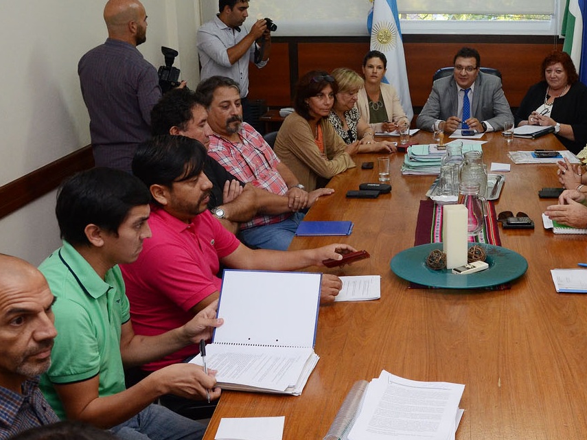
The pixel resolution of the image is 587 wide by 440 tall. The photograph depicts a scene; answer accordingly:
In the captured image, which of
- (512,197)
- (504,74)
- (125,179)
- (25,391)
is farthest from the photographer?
(504,74)

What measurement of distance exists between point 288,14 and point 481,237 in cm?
421

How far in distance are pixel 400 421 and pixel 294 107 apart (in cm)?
273

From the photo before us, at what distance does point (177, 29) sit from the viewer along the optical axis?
18.9 ft

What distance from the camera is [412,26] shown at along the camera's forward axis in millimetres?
6134

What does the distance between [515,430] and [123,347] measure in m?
1.05

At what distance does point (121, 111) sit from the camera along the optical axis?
3720 mm

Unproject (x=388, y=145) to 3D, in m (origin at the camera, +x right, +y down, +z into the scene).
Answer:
(0.56, -0.43, 4.10)

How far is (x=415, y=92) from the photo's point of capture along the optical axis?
6.27 m

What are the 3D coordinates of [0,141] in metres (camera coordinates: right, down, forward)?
(-1.32, -0.35, 3.22)

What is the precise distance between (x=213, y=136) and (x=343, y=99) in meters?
1.30

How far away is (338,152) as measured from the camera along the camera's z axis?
411 cm

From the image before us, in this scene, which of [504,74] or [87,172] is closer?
[87,172]

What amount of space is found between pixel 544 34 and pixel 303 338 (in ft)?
16.8

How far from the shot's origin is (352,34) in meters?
6.18

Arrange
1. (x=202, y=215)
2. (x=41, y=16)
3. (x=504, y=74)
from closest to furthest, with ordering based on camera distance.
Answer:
(x=202, y=215), (x=41, y=16), (x=504, y=74)

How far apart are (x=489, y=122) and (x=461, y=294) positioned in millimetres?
2987

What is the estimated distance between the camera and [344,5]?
612cm

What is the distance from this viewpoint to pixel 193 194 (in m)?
2.09

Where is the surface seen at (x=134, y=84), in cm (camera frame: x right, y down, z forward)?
(-82, -70, 365)

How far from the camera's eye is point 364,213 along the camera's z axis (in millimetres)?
2872

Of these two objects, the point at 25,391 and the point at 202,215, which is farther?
the point at 202,215

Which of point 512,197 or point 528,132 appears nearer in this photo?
point 512,197
